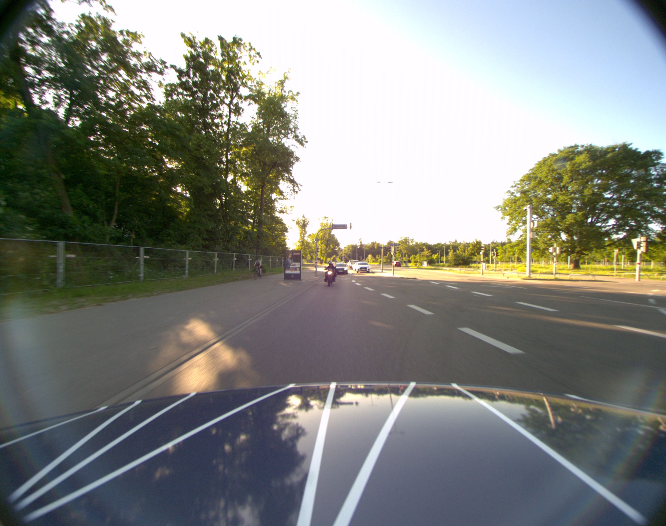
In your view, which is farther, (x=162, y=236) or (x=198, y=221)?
(x=198, y=221)

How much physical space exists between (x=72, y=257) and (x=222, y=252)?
11.5m

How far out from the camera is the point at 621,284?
633 inches

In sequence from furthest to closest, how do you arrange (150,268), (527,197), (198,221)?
(527,197), (198,221), (150,268)

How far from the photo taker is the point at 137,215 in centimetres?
1878

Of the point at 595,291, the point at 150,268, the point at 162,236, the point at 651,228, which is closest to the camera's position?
the point at 595,291

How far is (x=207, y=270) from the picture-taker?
18.3m

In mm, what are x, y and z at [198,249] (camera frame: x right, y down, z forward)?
(-11596, -1427, 20012)

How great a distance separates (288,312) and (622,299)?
43.9 feet

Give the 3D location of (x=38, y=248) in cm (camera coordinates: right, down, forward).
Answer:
(-1232, -72, 976)

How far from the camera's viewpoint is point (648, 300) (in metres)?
9.27

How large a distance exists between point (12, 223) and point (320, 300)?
466 inches

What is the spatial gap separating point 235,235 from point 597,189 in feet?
153

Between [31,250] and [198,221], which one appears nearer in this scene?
[31,250]

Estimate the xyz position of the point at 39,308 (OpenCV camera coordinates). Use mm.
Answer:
(-8782, 1282, 6974)

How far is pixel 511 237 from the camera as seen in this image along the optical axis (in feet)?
154

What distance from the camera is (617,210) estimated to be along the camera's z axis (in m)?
31.5

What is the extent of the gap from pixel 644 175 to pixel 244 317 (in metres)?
50.7

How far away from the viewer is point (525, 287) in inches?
528

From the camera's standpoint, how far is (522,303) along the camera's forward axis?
28.3ft

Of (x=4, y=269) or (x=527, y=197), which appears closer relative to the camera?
(x=4, y=269)

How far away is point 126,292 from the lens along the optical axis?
9980mm

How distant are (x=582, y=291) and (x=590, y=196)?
30.4 meters
